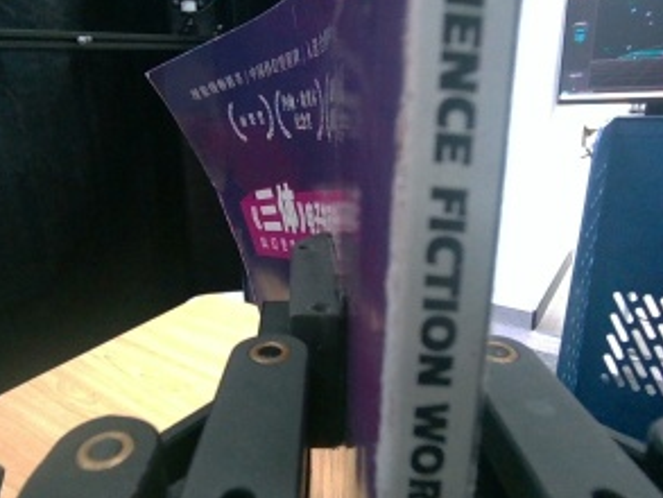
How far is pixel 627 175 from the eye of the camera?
363 mm

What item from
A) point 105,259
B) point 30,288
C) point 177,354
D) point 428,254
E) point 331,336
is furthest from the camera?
point 105,259

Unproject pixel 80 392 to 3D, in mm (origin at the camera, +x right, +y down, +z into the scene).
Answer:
(-279, 160, 534)

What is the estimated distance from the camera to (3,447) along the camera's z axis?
1.486 feet

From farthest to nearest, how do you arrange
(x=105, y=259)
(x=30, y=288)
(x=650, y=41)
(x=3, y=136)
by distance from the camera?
(x=650, y=41)
(x=105, y=259)
(x=30, y=288)
(x=3, y=136)

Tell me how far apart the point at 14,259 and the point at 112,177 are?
0.33 m

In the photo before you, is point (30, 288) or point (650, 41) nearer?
point (30, 288)

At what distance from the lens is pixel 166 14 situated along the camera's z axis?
55.95 inches

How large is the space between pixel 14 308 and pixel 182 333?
0.82m

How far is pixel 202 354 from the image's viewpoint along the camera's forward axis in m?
0.60

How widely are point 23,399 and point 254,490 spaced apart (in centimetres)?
59.6

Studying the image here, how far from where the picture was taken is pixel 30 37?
1065 mm

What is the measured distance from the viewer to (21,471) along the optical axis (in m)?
0.42

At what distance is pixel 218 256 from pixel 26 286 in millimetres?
662

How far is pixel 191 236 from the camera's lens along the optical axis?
164.4cm

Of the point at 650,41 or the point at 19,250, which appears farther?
the point at 650,41

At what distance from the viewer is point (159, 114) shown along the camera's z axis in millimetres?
1456

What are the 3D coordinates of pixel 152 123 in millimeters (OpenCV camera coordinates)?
(-534, -375, 1440)

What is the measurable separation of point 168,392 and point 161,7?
50.03 inches

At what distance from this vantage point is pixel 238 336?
25.13 inches

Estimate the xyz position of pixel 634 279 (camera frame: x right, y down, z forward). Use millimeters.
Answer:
(231, 23, 384)

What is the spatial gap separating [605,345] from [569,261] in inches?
76.03

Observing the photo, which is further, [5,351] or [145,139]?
[145,139]
